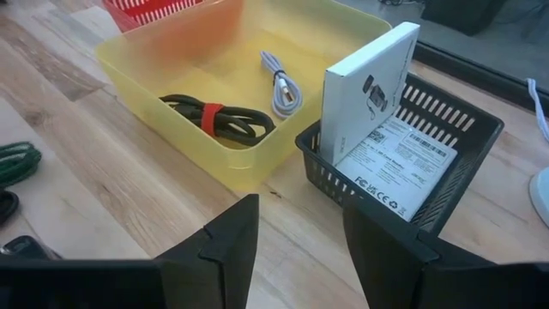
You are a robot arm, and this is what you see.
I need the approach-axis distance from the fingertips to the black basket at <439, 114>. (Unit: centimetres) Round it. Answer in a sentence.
Ignoring sideways offset, the black basket at <439, 114> is ahead of the fingertips along the approach axis by 17 centimetres.
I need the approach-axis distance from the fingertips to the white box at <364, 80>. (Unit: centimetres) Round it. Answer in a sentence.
Ignoring sideways offset, the white box at <364, 80> is ahead of the fingertips along the approach axis by 11 centimetres.
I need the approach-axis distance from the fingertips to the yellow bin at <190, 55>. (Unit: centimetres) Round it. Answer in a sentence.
Ignoring sideways offset, the yellow bin at <190, 55> is ahead of the fingertips along the approach axis by 26 centimetres.
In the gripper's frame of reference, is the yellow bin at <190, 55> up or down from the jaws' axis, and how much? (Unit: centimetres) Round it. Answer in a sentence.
The up/down move of the end effector in its own frame that lines it up with the yellow bin at <190, 55> is 5 centimetres up.
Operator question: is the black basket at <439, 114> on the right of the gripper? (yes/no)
Yes.
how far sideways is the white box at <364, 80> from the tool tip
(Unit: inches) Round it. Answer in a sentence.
Relative to the jaws, the side-to-side position of the white box at <364, 80> is 2 inches to the right.
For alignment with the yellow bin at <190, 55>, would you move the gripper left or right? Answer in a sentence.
For alignment with the yellow bin at <190, 55>, the direction of travel is left.
